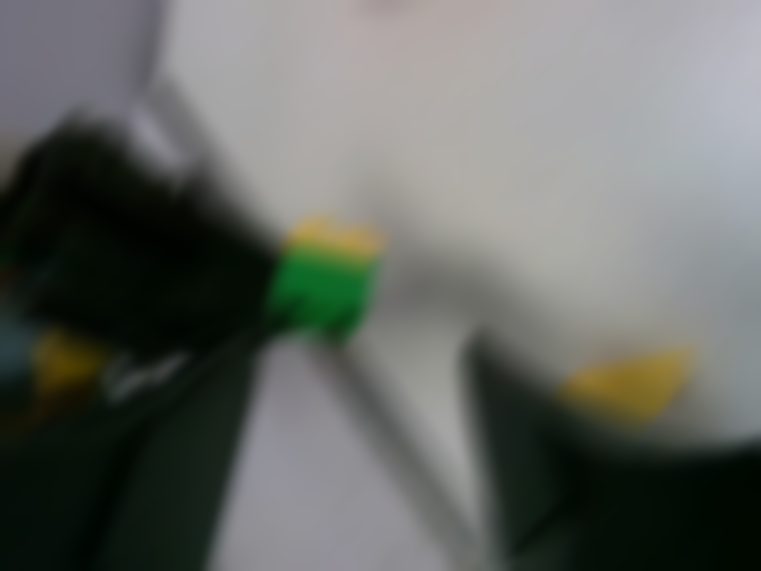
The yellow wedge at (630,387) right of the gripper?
Yes
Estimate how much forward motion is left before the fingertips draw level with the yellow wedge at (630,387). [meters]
0.022
